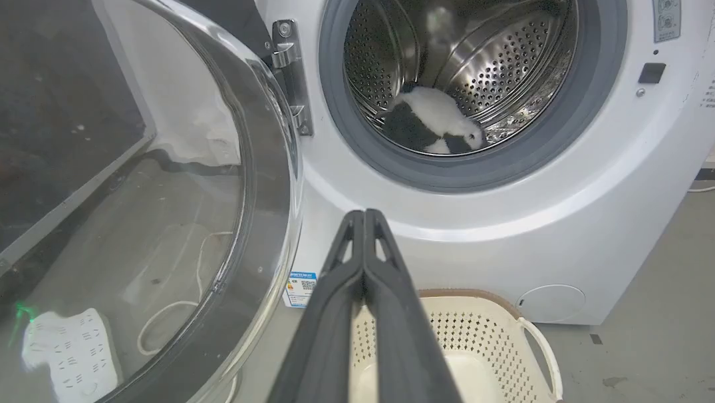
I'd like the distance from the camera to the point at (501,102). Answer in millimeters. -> About 647 millimetres
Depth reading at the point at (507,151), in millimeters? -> About 449 millimetres
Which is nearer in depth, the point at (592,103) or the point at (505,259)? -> The point at (592,103)
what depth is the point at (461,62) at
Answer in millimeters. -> About 701 millimetres
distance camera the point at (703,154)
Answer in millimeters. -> About 356 millimetres
